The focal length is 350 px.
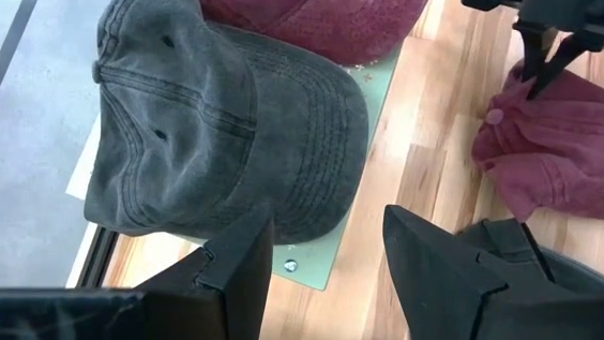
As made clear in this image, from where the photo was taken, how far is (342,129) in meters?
0.230

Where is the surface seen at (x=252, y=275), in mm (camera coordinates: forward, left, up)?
(76, 11, -23)

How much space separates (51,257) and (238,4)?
4.933 feet

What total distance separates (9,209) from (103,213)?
157.1 cm

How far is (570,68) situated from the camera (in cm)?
41.3

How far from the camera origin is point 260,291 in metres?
0.086

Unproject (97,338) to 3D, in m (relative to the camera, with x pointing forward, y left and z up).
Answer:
(0.035, 0.021, -0.017)

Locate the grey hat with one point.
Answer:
[212,120]

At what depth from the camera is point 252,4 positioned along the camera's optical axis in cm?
25.3

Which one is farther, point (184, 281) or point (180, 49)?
point (180, 49)

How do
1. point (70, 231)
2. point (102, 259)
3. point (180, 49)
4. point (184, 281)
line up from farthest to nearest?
point (70, 231)
point (102, 259)
point (180, 49)
point (184, 281)

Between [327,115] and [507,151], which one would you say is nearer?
[327,115]

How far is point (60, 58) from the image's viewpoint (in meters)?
1.470

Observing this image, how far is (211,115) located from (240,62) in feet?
0.145

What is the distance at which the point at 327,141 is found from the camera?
229 millimetres

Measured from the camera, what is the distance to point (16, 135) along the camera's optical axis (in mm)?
1438

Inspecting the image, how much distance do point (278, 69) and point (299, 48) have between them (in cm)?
3.4

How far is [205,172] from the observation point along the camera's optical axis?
214mm
